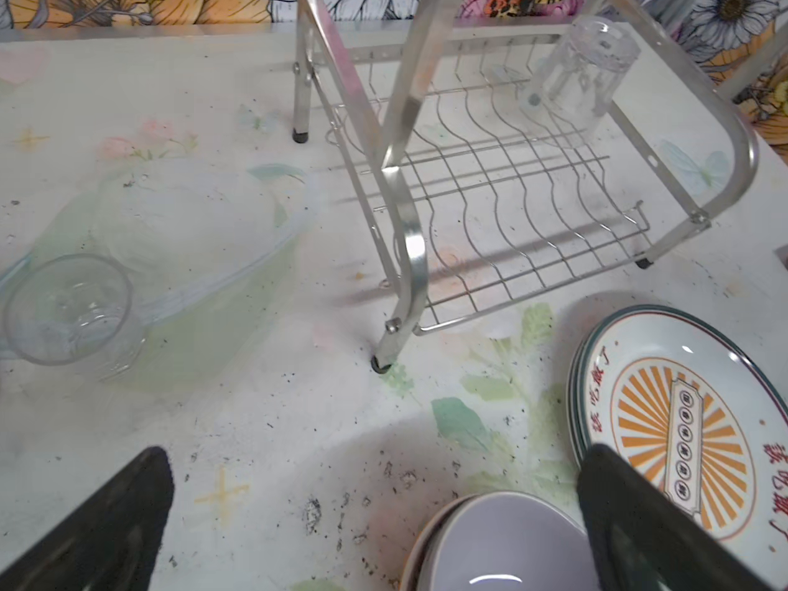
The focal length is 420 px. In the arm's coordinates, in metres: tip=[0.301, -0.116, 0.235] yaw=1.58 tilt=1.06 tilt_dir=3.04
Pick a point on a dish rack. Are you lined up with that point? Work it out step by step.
Dish rack: pixel (499, 214)
Spot straight below the gripper: (309, 511)
Error right in the image ≈ 0.175 m
Error up in the image ≈ 0.246 m
Image right, in the arm's axes = (cos(yaw), sin(yaw)) = (cos(1.58), sin(1.58)) = (-0.009, 1.000)
Image up, in the arm's axes = (-sin(yaw), cos(yaw)) = (-1.000, -0.009)
Move = error right · image right + error up · image up = 0.175 · (-0.009, 1.000) + 0.246 · (-1.000, -0.009) = (-0.248, 0.173) m
New position = tip + move = (0.301, -0.116) + (-0.248, 0.173) = (0.053, 0.057) m
Length of the move = √((-0.248)² + 0.173²) = 0.302 m
Lined up (within 0.02 m)? 0.302 ≥ 0.02, so no
